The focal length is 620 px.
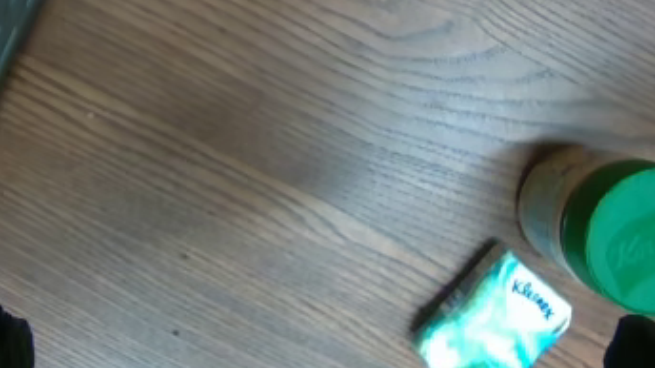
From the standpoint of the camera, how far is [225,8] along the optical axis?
0.33m

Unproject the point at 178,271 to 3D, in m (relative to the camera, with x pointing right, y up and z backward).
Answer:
(-0.084, -0.049, -0.351)

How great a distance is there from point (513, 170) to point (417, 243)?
0.220 ft

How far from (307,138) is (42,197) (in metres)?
0.15

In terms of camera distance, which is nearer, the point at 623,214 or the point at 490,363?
the point at 623,214

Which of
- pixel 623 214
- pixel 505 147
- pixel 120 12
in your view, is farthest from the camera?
pixel 505 147

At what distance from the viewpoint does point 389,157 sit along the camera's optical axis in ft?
1.13

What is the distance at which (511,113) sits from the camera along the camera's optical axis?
1.130ft

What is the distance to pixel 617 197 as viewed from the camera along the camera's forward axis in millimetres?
267

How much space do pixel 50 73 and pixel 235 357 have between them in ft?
0.62

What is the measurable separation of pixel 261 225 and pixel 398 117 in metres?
0.10

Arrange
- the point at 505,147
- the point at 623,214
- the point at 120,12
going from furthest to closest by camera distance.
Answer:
the point at 505,147, the point at 120,12, the point at 623,214

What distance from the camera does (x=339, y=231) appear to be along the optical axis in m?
0.35

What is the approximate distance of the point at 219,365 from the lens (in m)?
0.36

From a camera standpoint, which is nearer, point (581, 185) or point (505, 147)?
point (581, 185)

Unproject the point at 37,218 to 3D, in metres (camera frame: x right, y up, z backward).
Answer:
(-0.162, -0.019, -0.343)

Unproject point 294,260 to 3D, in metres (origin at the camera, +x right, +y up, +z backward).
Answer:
(-0.019, -0.042, -0.353)

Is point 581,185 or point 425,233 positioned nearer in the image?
point 581,185

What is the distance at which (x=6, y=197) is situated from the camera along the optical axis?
0.34 metres

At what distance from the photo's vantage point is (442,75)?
0.34m

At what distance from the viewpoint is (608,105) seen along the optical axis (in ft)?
1.14

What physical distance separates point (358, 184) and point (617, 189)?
13.3 cm

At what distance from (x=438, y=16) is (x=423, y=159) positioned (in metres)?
0.08
